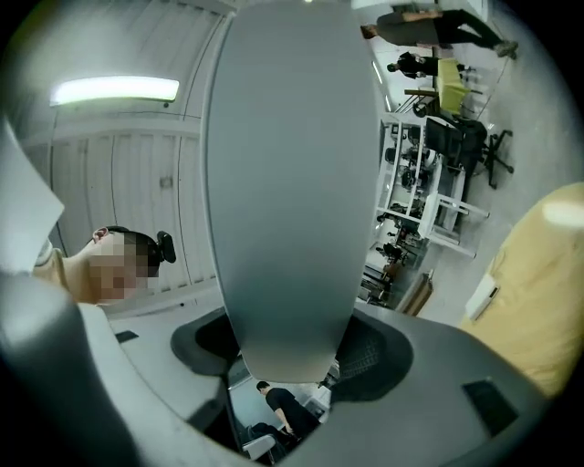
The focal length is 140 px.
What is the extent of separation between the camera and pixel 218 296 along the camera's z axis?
2295 millimetres
